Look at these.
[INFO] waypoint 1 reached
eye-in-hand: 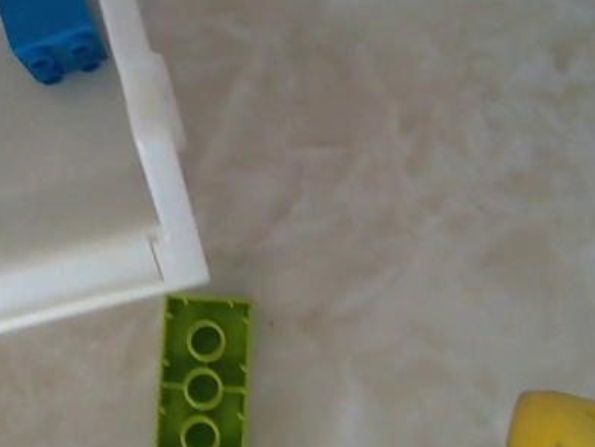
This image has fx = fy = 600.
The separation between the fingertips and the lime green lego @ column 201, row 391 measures 12.0 centimeters.
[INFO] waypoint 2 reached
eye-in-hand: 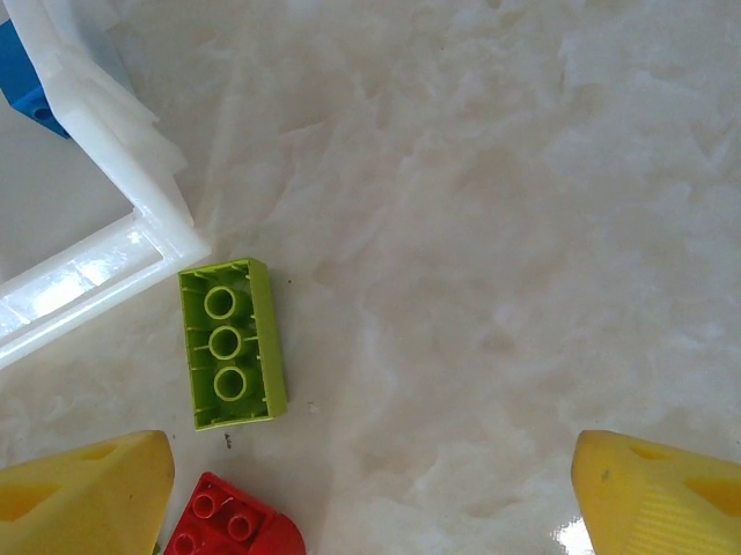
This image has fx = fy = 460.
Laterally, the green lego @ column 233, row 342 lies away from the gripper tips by 5.7 centimeters to the left.
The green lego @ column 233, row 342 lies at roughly 18.7 centimeters from the camera.
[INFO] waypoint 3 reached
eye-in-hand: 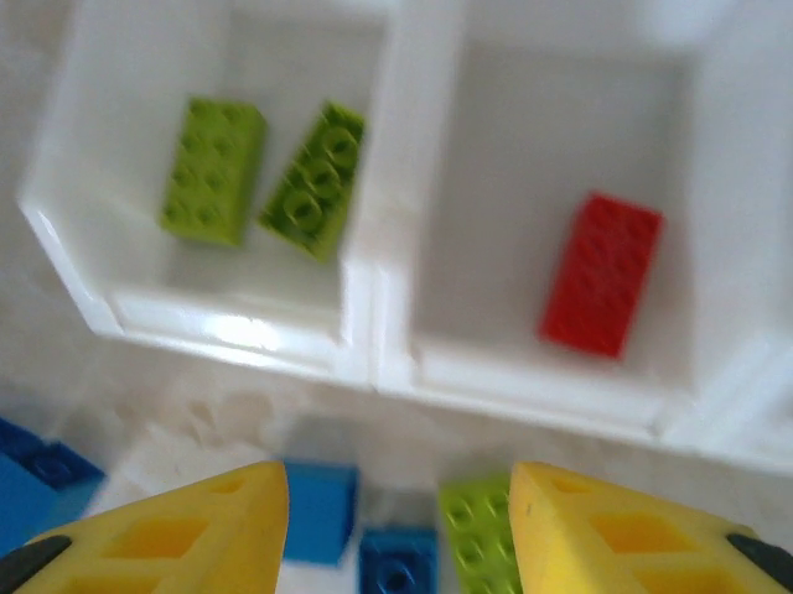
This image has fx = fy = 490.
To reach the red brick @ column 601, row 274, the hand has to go right.
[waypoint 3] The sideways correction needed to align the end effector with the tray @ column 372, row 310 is 0.8 centimeters to the left.
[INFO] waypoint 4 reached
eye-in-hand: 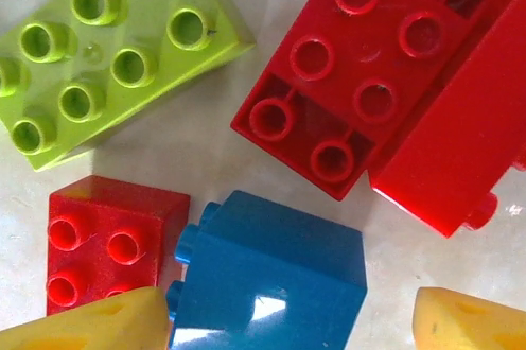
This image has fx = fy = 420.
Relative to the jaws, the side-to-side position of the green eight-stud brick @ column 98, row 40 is 4.4 centimeters to the left.
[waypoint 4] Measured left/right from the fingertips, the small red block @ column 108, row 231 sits 4.7 centimeters to the left.
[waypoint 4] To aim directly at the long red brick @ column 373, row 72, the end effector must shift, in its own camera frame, up.
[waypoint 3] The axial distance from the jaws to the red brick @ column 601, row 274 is 11.3 centimeters.
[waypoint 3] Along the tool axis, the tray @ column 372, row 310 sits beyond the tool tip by 7.3 centimeters.
